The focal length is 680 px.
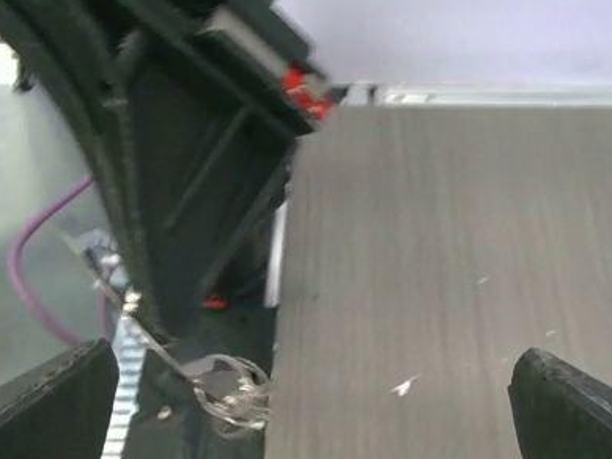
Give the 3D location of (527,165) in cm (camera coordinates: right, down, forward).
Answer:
(20.9, -5.9, 64.1)

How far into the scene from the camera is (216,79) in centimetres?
21.3

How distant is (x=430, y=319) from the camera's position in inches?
21.23

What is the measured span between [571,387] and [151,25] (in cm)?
15.0

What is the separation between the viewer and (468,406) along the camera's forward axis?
0.489 meters

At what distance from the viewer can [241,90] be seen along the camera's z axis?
21.9cm

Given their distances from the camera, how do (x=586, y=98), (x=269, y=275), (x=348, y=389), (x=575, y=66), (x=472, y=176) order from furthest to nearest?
(x=575, y=66)
(x=586, y=98)
(x=472, y=176)
(x=269, y=275)
(x=348, y=389)

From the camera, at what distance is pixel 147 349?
53.0 cm

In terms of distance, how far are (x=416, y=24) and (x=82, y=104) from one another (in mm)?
589

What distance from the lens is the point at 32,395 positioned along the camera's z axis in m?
0.110

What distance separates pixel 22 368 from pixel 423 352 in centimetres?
31.2

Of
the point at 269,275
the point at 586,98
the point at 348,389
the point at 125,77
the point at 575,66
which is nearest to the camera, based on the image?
the point at 125,77

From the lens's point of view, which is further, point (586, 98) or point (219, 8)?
point (586, 98)

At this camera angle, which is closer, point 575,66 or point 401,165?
point 401,165

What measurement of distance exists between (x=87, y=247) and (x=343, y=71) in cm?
36.3

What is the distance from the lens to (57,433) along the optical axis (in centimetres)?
11.8

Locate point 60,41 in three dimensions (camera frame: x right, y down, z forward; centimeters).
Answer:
(-7.1, -5.4, 20.3)

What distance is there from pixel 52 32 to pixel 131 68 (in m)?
0.025

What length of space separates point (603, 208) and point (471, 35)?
25.4 cm

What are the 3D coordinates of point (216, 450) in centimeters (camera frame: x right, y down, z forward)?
(-6.4, 15.9, 47.9)

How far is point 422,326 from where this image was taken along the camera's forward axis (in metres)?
0.535

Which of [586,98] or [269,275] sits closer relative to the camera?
[269,275]

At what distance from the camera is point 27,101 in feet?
2.422
